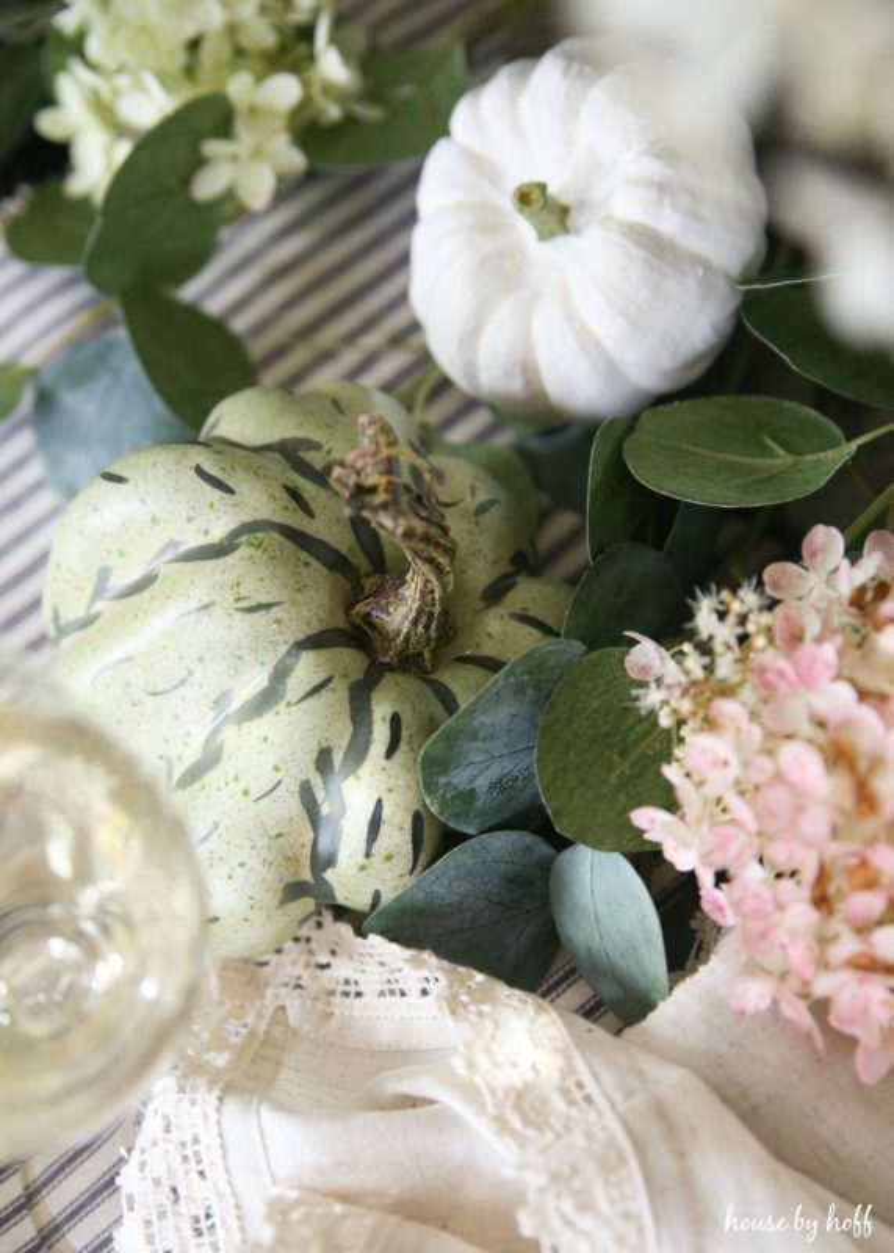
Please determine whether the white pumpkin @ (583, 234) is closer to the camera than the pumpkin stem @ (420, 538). no
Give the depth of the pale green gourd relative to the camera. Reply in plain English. In this image, the depth of the pale green gourd is roughly 0.511 metres.
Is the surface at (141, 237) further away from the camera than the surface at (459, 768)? yes
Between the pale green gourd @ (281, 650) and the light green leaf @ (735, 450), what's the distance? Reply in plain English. Measured in 3D, the distance from the pale green gourd @ (281, 650) to the light green leaf @ (735, 450) is 0.132 metres.
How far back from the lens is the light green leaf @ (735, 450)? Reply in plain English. The scene depth at the light green leaf @ (735, 450) is 0.530 metres.
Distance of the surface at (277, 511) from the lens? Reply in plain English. The surface at (277, 511) is at a depth of 0.524 metres.
